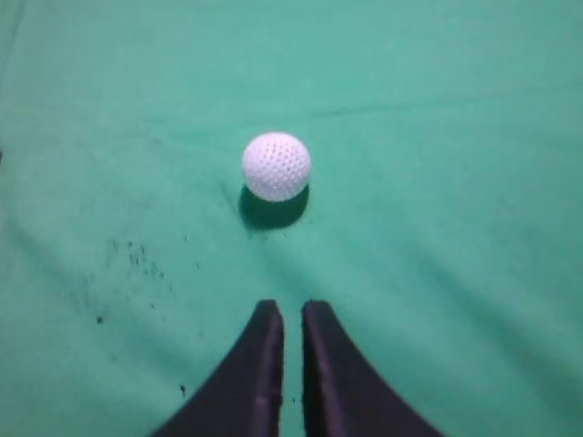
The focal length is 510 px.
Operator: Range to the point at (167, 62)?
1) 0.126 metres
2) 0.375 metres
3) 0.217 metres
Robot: 2
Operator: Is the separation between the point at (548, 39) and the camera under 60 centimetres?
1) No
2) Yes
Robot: 2
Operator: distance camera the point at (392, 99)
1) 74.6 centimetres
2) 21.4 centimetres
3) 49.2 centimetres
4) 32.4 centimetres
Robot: 4
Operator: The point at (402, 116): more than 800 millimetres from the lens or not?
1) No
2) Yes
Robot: 1
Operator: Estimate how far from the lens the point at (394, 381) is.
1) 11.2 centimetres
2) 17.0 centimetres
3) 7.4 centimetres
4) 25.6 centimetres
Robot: 4
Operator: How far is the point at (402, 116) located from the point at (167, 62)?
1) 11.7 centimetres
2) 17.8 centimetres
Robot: 2
